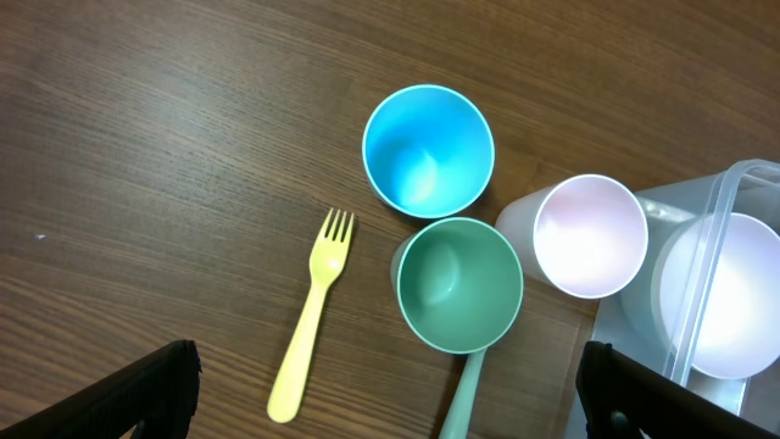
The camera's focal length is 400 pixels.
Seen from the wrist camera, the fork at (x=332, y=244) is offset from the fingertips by 4.3 cm left.
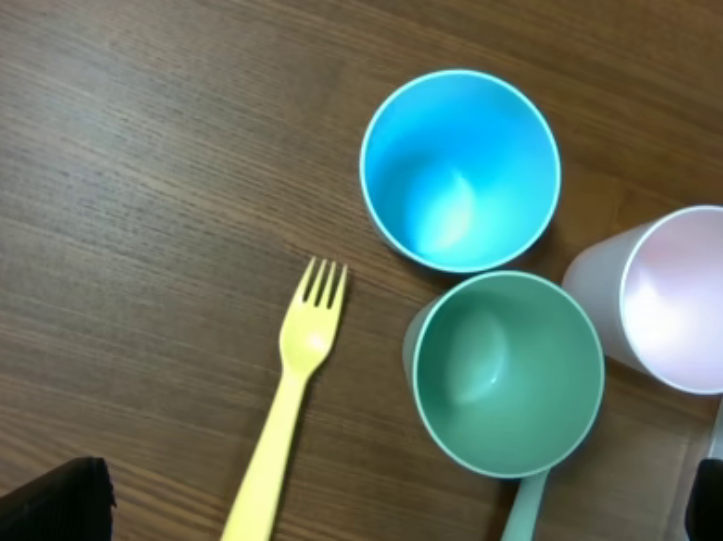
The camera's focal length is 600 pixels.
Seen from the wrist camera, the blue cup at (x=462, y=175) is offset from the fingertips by 3.0 cm right.
